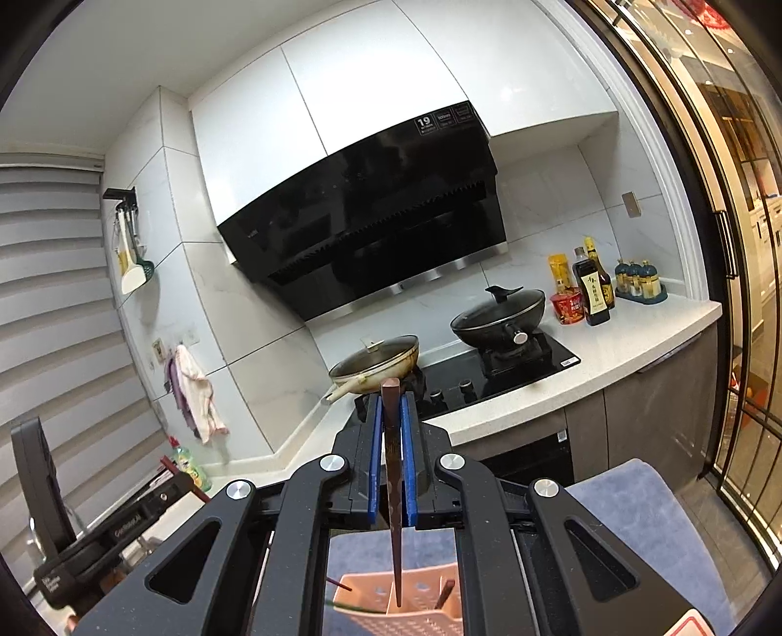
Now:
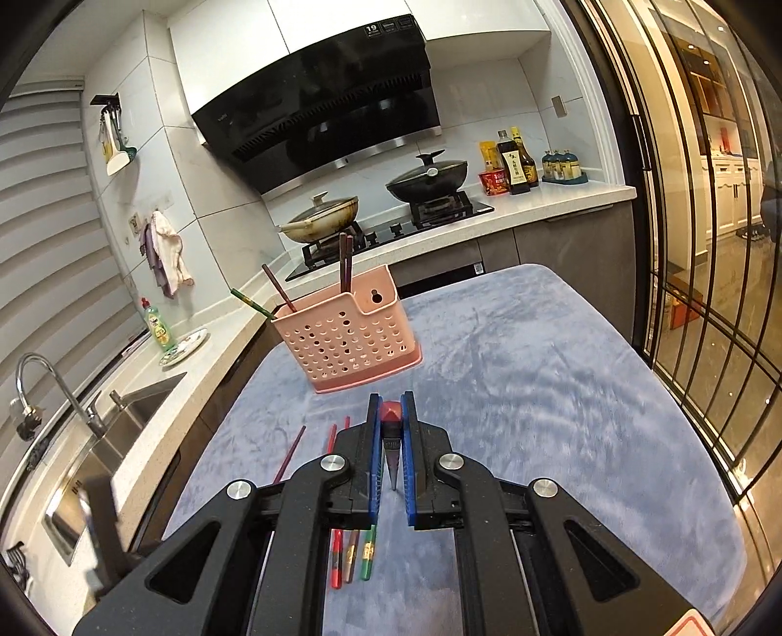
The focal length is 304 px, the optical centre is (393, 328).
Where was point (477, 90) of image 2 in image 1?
[541, 190]
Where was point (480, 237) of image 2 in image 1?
[568, 405]
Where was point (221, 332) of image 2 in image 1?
hidden
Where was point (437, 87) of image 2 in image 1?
[501, 194]
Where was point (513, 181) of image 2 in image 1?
[593, 310]
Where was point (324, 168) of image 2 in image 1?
[377, 294]
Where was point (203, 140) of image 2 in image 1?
[233, 258]
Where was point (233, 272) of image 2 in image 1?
[274, 425]
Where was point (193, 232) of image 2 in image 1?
[223, 378]
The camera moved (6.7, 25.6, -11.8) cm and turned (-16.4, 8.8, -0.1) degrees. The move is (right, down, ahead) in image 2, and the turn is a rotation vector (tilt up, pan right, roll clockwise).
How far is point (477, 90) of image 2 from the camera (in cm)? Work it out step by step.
In image 1: (541, 190)
Lens distortion: too large to triangulate
Depth by eye ≈ 104.4 cm
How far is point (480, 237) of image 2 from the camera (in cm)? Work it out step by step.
In image 1: (568, 405)
Lens distortion: too large to triangulate
Depth by eye ≈ 83.9 cm
